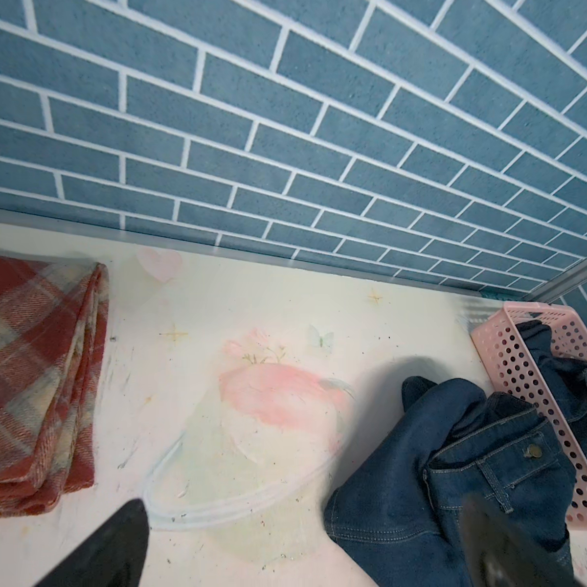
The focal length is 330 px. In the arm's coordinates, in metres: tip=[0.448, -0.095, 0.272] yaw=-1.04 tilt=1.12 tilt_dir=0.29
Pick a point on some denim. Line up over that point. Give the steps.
Denim: pixel (459, 447)
Going straight down, the gripper lands at: (170, 541)
Offset right in the image ~ 0.316 m
Offset up in the image ~ 0.089 m
Image right, in the arm's axes = (cos(yaw), sin(yaw)) = (cos(-1.04), sin(-1.04)) = (0.506, -0.862)
Image up, in the arm's axes = (-sin(yaw), cos(yaw)) = (0.862, 0.506)
Move = offset right * image right + offset up * image up = 0.316 * (0.506, -0.862) + 0.089 * (0.862, 0.506) = (0.237, -0.227) m
Target = tip + move = (0.448, -0.095) + (0.237, -0.227) = (0.685, -0.322) m
Distance to move = sqrt(0.237**2 + (-0.227)**2) = 0.328 m
Already lined up (within 0.02 m)? 0.328 >= 0.02, so no
